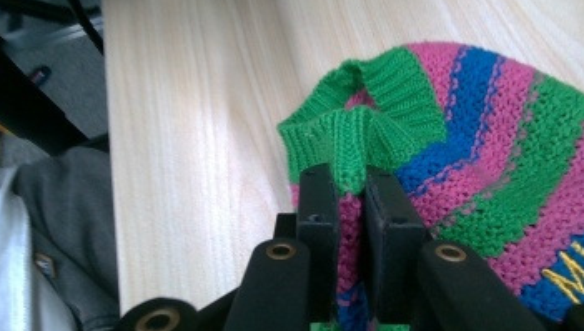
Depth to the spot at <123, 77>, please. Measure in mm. Approximately 211 mm.
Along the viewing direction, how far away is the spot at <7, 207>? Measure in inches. 11.1 in.
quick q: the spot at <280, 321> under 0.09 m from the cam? yes
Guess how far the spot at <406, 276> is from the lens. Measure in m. 0.074 m.
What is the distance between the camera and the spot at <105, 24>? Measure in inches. Depth: 9.0 in.
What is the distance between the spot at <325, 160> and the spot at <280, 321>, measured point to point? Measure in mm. It's about 67 mm.
